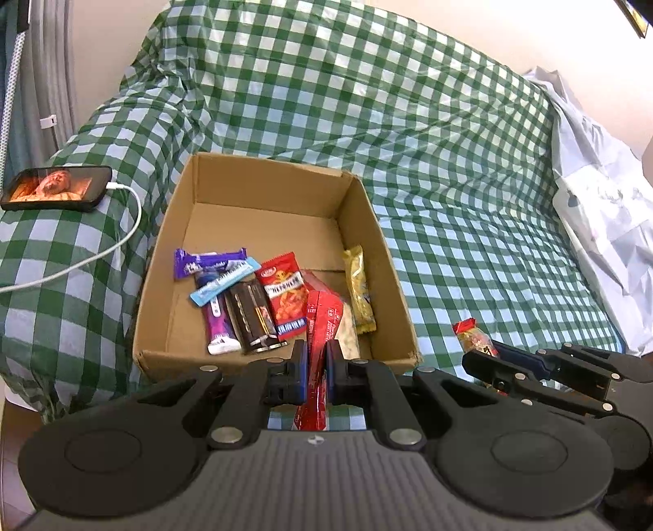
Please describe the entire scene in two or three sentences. An open cardboard box holding several colourful snack packets rests on a surface draped in green and white checked cloth. A black gripper in the foreground holds a long red packet, while another small packet lies on the cloth near a second black gripper at the right. A phone with a white cable attached lies at the left.
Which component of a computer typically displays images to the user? The monitor
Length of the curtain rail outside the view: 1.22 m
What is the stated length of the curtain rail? 1.22 m
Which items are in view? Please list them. Cardboard box, snack packets, phone, white cable, checked cloth, black grippers
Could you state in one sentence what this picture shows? The picture shows a black gripper holding a red packet at an open cardboard box of wrapped snacks on a checked cloth.
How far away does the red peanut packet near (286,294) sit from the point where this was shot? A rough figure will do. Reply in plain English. The camera sees the red peanut packet near (286,294) at a depth of 394 mm.
